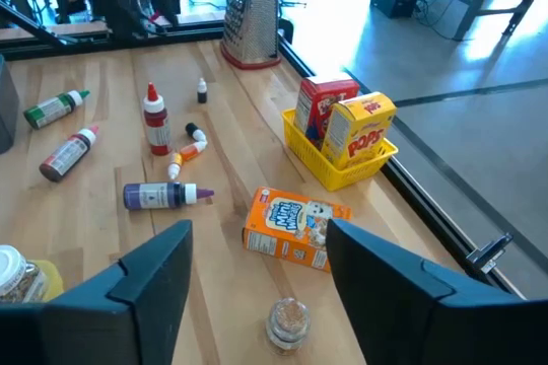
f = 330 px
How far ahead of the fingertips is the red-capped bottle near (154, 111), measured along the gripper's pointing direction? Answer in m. 0.38
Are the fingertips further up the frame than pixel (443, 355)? yes
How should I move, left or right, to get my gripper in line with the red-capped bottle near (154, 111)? left
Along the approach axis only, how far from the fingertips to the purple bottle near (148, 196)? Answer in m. 0.30
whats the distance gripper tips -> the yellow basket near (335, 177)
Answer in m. 0.37
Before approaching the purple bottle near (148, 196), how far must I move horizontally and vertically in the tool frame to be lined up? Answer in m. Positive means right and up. -0.13, -0.12
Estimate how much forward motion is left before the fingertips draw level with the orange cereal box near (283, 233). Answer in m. 0.24
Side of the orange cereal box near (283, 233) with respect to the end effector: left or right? right
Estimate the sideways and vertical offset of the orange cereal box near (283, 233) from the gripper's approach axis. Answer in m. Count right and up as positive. 0.05, -0.14
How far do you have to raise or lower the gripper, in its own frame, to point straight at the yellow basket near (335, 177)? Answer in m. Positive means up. -0.10
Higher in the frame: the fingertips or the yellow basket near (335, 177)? the yellow basket near (335, 177)
